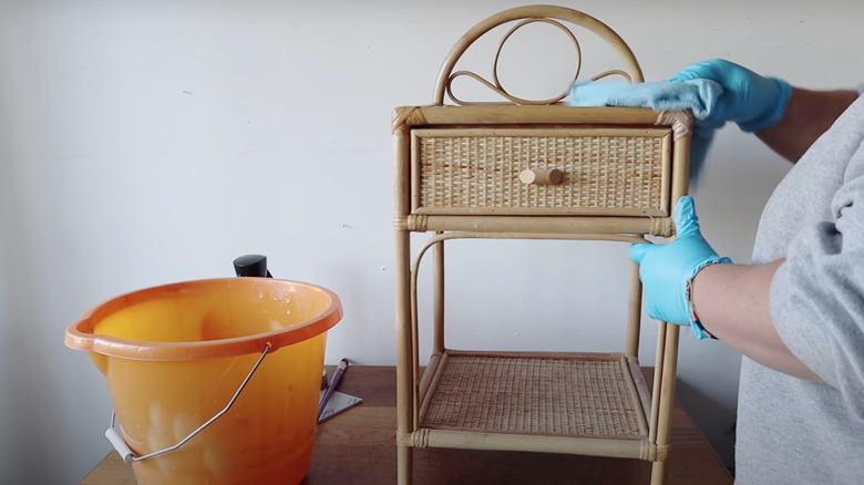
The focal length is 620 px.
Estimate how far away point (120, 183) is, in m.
1.17
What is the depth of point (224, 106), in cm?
112.6
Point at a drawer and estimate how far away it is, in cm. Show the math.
Location: (542, 152)
Edge pixels: (411, 172), (670, 169)
Span in the image = √((670 - 411)² + (172 - 169)²) = 259 px
Actual span ≈ 30.1 cm
Depth = focal length · actual span / span in the image = 620 · 30.1 / 259 = 72.1 cm
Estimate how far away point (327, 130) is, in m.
1.12
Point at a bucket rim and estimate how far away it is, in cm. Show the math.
Location: (203, 347)
Edge pixels: (65, 336), (342, 313)
Span in the image = √((342 - 65)² + (336 - 313)²) = 278 px
Actual span ≈ 31.3 cm
Depth = focal length · actual span / span in the image = 620 · 31.3 / 278 = 69.8 cm
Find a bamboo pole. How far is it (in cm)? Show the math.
Location: (537, 443)
Edge pixels: (427, 436), (648, 452)
Span in the image = √((648 - 427)² + (452 - 436)²) = 222 px
Actual span ≈ 27.0 cm
Depth = focal length · actual span / span in the image = 620 · 27.0 / 222 = 75.4 cm
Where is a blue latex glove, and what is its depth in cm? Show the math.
Location: (675, 268)
Edge pixels: (666, 321), (687, 195)
Span in the image = √((687 - 666)² + (321 - 195)²) = 128 px
Actual span ≈ 13.7 cm
Depth = focal length · actual span / span in the image = 620 · 13.7 / 128 = 66.4 cm
